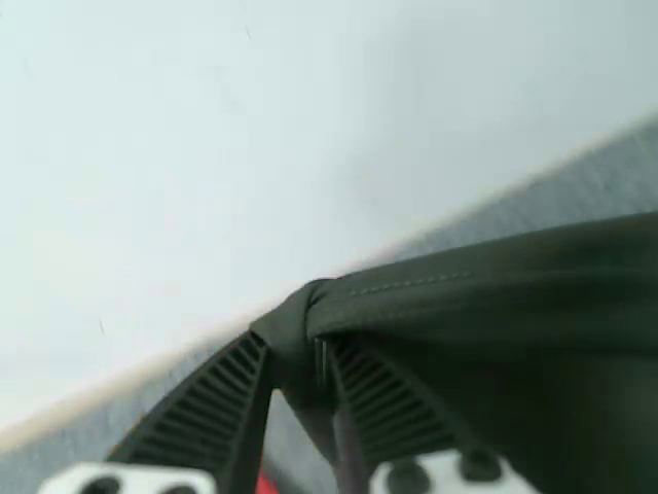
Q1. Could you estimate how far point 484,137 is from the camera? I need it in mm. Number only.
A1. 341

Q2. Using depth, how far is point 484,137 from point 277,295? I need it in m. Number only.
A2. 0.198

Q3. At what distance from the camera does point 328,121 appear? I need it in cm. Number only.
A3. 32.3

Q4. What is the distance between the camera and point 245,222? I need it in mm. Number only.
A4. 336

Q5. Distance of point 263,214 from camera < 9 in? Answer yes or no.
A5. No.

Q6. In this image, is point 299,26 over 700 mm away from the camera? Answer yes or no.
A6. No.

